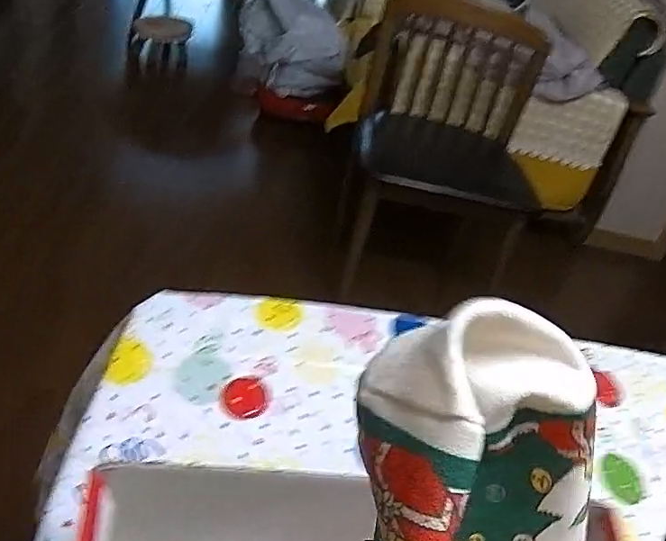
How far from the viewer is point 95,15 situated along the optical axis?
321.6 cm

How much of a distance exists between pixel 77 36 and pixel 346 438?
3.06 metres

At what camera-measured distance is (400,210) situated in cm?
206.3

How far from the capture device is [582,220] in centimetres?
216.0

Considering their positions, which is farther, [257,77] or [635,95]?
[257,77]

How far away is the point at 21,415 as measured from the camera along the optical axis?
4.235 ft

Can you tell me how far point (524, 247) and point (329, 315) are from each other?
5.455ft

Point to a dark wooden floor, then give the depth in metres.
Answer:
[54,175], 2.009 metres

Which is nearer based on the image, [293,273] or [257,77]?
[293,273]

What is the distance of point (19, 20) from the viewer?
308.5 centimetres

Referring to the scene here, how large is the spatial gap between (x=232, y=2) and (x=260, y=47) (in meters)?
1.46

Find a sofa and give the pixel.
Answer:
[559, 31]

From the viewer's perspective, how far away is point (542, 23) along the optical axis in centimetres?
193.9

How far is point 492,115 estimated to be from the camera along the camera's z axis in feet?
5.96

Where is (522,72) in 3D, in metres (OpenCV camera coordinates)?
(0.487, -0.545, 1.716)

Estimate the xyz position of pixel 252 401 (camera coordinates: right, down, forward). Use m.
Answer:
(-0.060, 0.096, 0.493)

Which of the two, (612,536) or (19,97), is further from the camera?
(19,97)

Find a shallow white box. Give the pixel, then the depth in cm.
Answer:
[207,518], 33.3 cm

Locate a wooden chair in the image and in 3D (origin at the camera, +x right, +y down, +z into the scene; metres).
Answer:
[451, 103], at (0.313, -0.467, 1.814)

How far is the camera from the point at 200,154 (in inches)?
88.39

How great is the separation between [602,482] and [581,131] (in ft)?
5.26
